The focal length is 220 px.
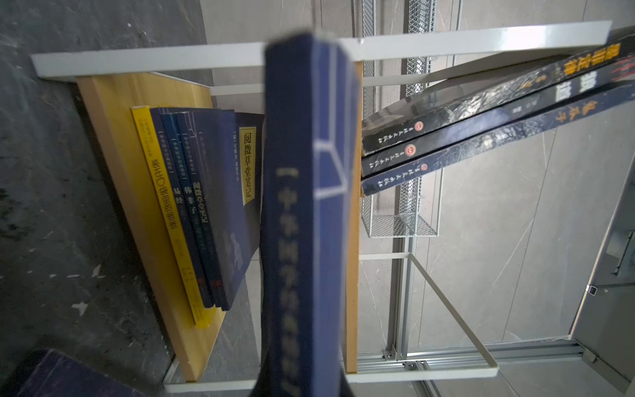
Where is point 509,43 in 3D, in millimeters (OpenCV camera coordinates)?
(127, -89, 136)

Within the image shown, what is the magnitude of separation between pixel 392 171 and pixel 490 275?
2.164 feet

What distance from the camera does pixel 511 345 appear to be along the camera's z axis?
67.6 cm

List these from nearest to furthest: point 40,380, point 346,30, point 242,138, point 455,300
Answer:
1. point 40,380
2. point 242,138
3. point 346,30
4. point 455,300

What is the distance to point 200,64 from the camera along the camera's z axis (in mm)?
139

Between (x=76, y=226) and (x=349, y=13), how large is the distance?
20.43 inches

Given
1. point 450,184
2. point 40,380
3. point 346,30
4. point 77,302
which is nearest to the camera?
point 40,380

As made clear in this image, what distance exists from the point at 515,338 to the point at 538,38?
889mm

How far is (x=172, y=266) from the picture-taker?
20.8 cm

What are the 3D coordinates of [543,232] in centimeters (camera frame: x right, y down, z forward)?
(61.5, 7.9, 56.8)

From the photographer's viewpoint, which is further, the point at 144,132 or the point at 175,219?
the point at 175,219

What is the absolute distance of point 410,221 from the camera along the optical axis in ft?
1.653

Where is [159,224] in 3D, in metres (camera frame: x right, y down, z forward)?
(-0.125, 0.021, 0.195)

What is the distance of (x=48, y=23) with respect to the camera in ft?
0.499

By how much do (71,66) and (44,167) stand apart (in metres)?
0.063

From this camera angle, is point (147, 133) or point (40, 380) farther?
point (147, 133)

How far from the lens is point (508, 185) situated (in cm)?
52.8

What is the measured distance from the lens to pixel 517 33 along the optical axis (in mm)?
135

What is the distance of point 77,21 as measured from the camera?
6.78 inches

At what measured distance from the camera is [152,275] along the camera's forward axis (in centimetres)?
19.2

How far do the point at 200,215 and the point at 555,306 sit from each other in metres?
0.970

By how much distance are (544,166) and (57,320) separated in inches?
32.45

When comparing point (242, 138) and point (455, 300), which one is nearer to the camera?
point (242, 138)
